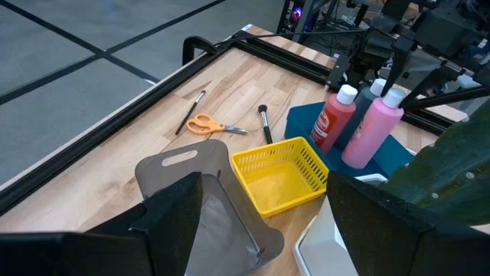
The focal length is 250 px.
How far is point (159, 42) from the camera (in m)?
2.387
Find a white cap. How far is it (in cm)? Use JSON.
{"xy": [347, 92], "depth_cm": 40.4}
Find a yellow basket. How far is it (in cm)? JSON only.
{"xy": [281, 171], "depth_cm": 47.6}
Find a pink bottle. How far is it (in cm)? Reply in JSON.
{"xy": [383, 115], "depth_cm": 39.0}
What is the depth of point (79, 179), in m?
0.395
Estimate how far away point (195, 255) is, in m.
0.351
